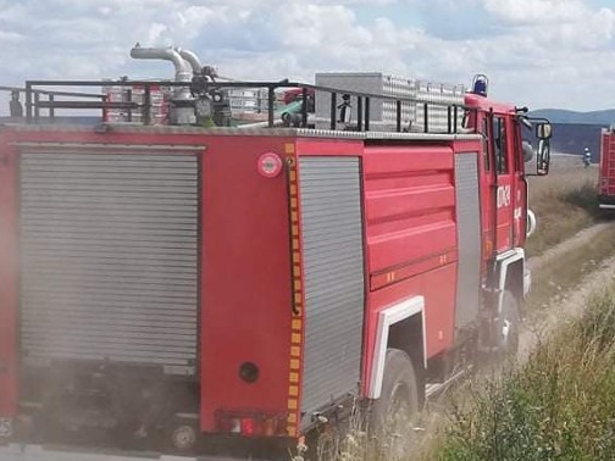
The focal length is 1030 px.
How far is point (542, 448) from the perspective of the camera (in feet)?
15.5

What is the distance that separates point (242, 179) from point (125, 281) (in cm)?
94

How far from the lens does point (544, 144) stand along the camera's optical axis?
39.1 feet

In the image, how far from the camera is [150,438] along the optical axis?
20.6 ft

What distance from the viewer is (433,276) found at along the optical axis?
27.2ft

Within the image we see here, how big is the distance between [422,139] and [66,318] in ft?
10.9

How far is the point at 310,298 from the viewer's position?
601cm

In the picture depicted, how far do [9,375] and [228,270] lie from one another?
1.58m

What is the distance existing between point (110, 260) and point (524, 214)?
680 cm

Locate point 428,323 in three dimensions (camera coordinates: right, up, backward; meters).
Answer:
(0.97, -0.75, -8.20)

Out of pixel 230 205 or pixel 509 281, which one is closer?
pixel 230 205

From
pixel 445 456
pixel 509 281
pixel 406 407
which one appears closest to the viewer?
pixel 445 456

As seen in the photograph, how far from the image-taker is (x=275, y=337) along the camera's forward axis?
19.7ft

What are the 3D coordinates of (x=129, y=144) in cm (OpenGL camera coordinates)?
(-105, 51, -624)

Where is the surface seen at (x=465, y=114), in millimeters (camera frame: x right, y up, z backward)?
(1565, 1156, -10131)

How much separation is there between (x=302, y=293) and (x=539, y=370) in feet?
6.03

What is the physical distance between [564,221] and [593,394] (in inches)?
923

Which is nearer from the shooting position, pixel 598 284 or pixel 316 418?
pixel 316 418

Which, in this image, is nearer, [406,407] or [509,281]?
[406,407]

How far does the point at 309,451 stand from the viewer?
6.40m

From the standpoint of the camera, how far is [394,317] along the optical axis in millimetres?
7137

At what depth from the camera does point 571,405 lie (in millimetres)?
6066

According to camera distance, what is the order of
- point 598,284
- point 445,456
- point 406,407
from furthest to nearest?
point 598,284, point 406,407, point 445,456
